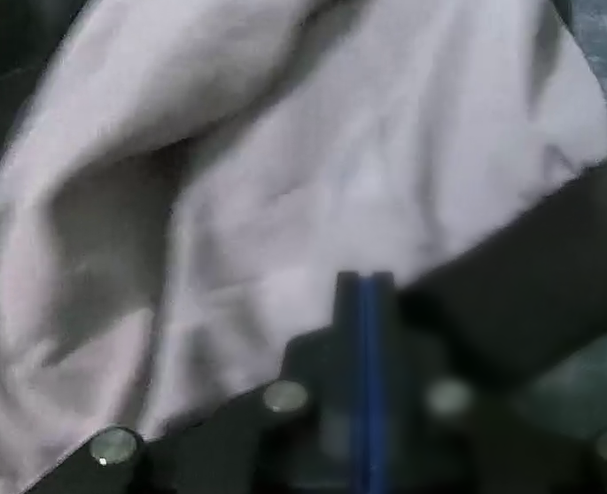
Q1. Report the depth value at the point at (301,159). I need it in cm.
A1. 17.1

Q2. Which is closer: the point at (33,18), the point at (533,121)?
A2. point at (533,121)

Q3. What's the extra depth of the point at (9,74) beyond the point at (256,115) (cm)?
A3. 5.7

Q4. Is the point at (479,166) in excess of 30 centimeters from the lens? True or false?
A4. false

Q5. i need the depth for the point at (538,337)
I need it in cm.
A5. 14.1

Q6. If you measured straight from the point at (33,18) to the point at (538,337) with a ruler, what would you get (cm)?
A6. 27.1

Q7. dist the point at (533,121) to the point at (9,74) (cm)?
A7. 24.1

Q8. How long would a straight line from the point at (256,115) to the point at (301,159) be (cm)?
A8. 2.4

